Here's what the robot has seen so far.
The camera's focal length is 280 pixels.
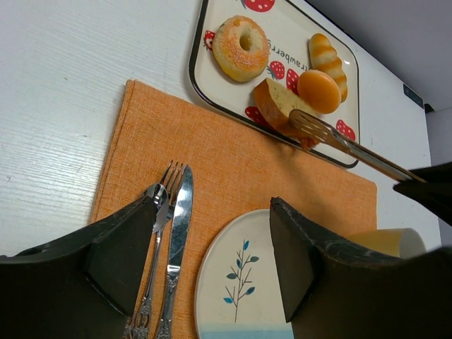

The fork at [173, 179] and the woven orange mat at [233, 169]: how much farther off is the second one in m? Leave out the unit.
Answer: 0.047
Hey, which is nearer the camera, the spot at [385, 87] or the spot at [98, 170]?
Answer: spot at [98, 170]
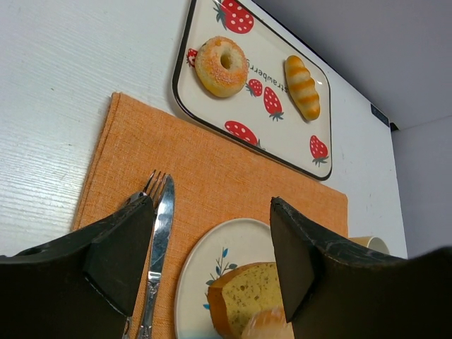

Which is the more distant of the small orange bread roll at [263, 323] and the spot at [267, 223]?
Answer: spot at [267, 223]
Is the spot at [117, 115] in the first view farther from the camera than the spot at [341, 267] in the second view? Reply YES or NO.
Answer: YES.
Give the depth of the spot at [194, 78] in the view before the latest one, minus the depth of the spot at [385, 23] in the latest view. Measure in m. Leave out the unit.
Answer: -0.235
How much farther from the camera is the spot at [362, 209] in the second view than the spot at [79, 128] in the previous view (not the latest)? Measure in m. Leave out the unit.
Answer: 0.342
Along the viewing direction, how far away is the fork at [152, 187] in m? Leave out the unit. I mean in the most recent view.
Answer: 0.311
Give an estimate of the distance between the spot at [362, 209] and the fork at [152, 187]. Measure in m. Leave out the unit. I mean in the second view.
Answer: 0.500
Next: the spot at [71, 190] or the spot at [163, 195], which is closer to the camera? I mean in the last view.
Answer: spot at [71, 190]
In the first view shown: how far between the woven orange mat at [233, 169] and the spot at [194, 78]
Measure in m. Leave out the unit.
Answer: 0.123
